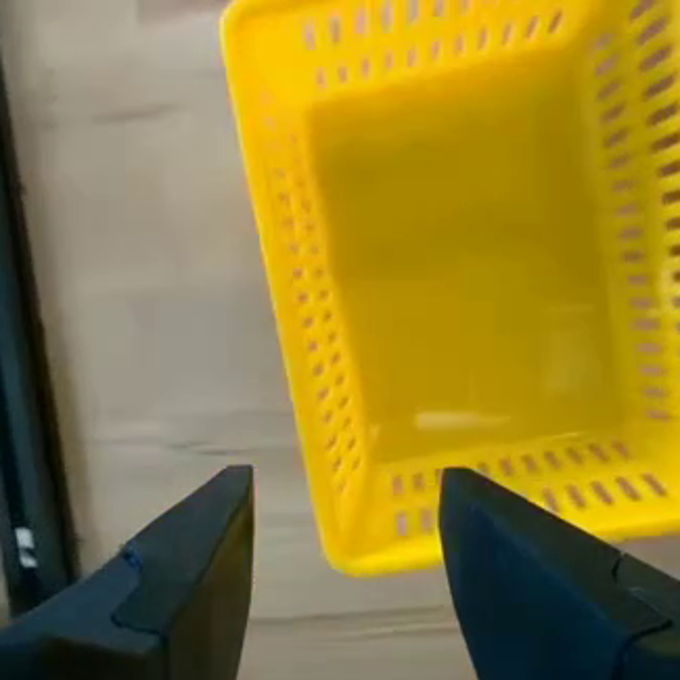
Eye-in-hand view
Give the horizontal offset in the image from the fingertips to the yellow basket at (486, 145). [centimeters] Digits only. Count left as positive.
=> -5.1
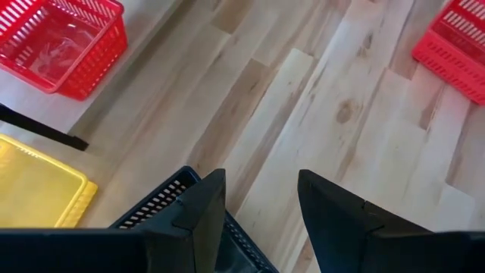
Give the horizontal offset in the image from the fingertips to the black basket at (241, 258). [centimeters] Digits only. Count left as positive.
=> 1.4
